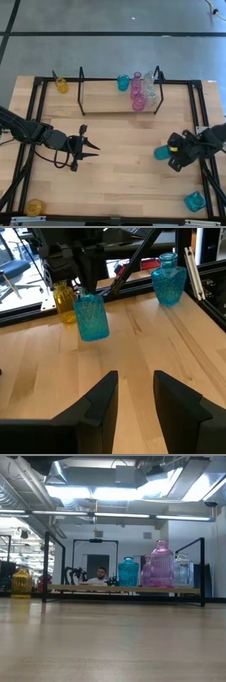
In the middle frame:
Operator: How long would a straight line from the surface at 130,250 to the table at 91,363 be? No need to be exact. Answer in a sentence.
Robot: The Euclidean distance from the surface at 130,250 to the table at 91,363 measures 57 centimeters.
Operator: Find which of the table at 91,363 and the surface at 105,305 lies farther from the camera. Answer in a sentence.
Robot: Comparing the table at 91,363 with the surface at 105,305, the object at greater depth is the surface at 105,305.
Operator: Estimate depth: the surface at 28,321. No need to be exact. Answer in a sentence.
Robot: Relative to the camera, the surface at 28,321 sits at a depth of 62 centimeters.
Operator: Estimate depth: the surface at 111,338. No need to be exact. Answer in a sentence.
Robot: By my estimate, the surface at 111,338 is 49 centimeters from the camera.
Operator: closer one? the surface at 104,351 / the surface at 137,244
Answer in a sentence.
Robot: The nearer to the camera, of the surface at 104,351 and the surface at 137,244, is the surface at 104,351.
